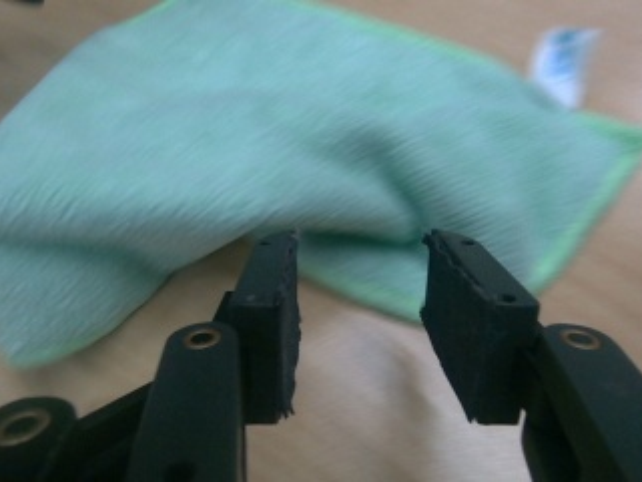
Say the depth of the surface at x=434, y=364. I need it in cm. 13.1
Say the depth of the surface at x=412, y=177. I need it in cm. 15.1
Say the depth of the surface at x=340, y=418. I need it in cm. 12.5
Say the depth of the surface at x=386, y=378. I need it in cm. 13.0
